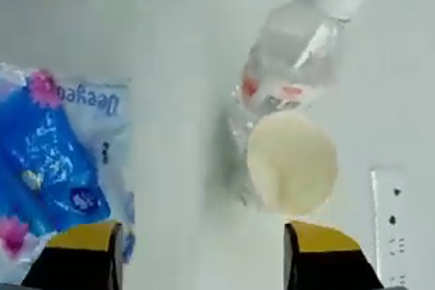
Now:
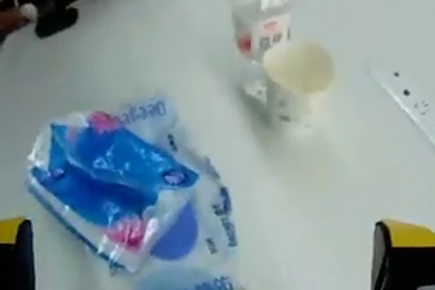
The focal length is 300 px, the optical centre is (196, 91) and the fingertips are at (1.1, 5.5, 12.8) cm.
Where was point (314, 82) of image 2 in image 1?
[295, 193]
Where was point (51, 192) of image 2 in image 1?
out of view
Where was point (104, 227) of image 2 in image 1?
out of view
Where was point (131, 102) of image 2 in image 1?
[87, 77]
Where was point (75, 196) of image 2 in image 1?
out of view
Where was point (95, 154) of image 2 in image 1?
[14, 128]
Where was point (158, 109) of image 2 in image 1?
[109, 104]
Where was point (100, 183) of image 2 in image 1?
[6, 165]
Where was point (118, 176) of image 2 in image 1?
[24, 170]
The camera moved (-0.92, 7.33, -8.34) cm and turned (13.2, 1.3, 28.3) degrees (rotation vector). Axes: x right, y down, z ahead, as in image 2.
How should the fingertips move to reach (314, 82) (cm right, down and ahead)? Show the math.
Same point in image 1: (295, 193)
Lens distortion: significant, but it mostly cancels in the depth
Without the rotation = (295, 193) rotated by (-13.2, -1.3, -28.3) degrees = (353, 208)
Disparity in y = 208 - 82 = 126 px
Pixels from centre = 208 - 91 = 117 px
Depth = (focal length * move down - pixels from centre * move ahead) / disparity = (300 * 7.33 - 117 * (-8.34)) / 126 = (2199 - (-975.78)) / 126 = 3174.78 / 126 = 25.2 cm
Right of the camera ≈ 10.5 cm
Down from the camera ≈ -0.8 cm
From the fingertips = (right, down, depth) - fingertips = (10.5, -0.8, 25.2) - (1.1, 5.5, 12.8) = (9.4, -6.3, 12.4) cm
Is that point where the fingertips would close? no
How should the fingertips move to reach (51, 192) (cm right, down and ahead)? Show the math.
Same point in image 1: out of view, so can't triangulate
Estimated depth ≈ 23.1 cm
Right of the camera ≈ -12.8 cm
Down from the camera ≈ 8.9 cm
From the fingertips = (right, down, depth) - fingertips = (-12.8, 8.9, 23.1) - (1.1, 5.5, 12.8) = (-13.9, 3.4, 10.3) cm
Is that point where the fingertips would close? no
